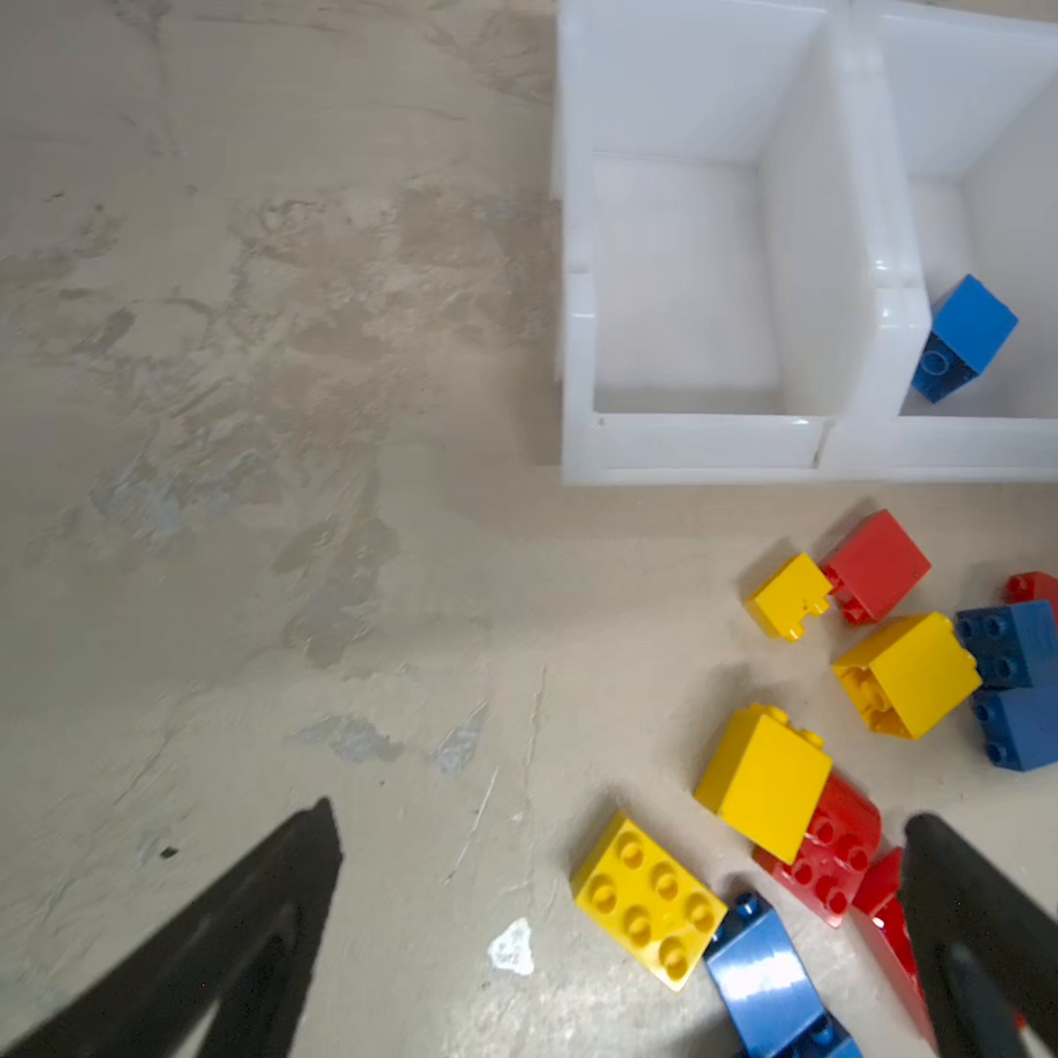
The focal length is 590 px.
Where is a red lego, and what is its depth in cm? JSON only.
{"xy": [875, 567], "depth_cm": 26.0}
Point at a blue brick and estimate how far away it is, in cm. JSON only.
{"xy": [1034, 725], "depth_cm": 25.4}
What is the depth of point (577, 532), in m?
0.258
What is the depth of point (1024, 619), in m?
0.247
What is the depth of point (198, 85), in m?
0.279
